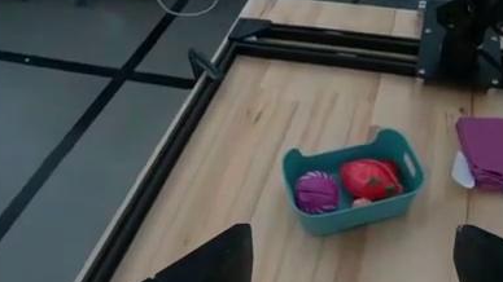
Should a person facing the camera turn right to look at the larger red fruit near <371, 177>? no
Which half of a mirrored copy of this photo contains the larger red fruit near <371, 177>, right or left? left
